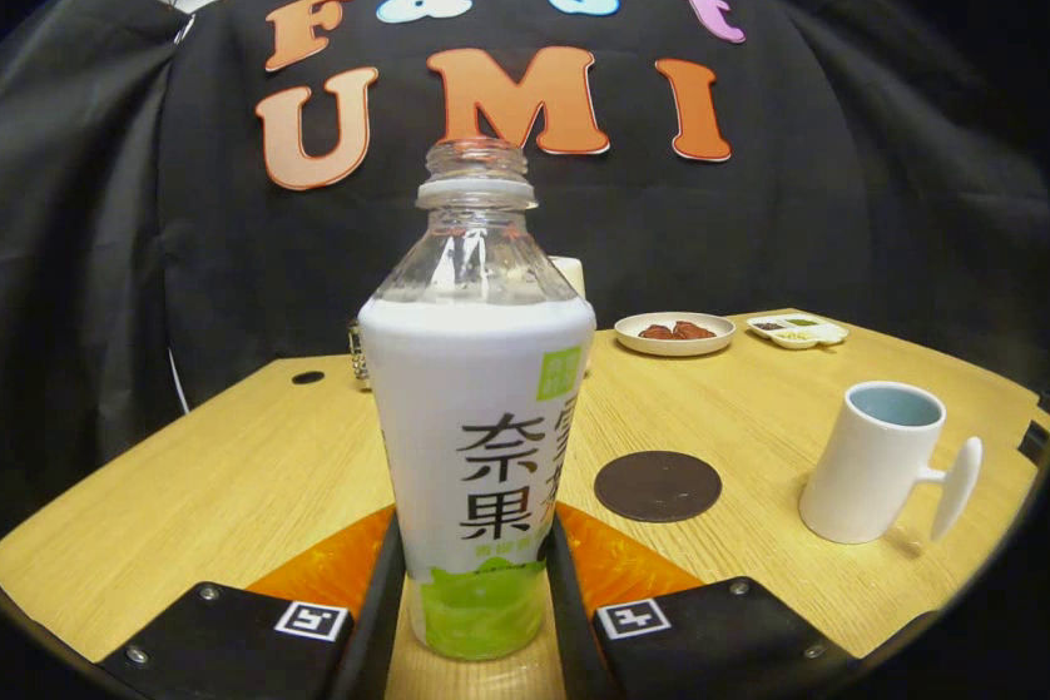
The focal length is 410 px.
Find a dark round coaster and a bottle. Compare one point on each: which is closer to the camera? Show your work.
Dark round coaster: pixel (658, 486), depth ≈ 26.2 cm
Bottle: pixel (474, 314), depth ≈ 8.3 cm
Comparison: 8.3 < 26.2
Answer: bottle
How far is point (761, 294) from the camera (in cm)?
77.2
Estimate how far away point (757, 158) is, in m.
0.698
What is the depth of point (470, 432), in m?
0.089
